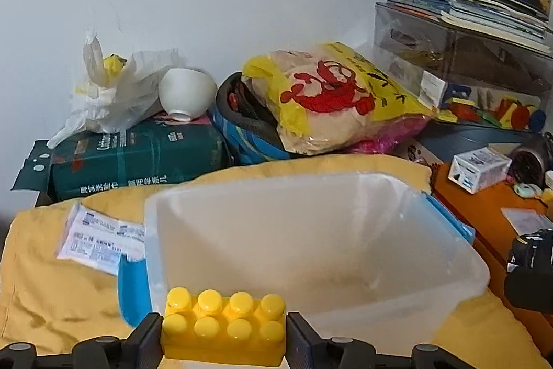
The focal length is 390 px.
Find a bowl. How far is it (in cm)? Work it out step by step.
Location: (187, 90)
Edges: (158, 95), (215, 95)
Size in pixels = 215 - 158 = 57 px
Physical size: about 9.4 cm
Distance = focal length * physical size / size in pixels = 390 * 9.4 / 57 = 64.3 cm
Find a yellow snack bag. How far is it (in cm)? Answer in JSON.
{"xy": [333, 98], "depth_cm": 50.2}
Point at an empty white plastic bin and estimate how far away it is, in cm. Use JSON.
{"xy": [469, 276], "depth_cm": 28.1}
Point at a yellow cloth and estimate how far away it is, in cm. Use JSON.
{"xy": [40, 281], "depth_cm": 42.9}
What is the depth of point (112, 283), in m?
0.436
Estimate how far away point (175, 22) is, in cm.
62.0
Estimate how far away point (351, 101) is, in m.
0.502
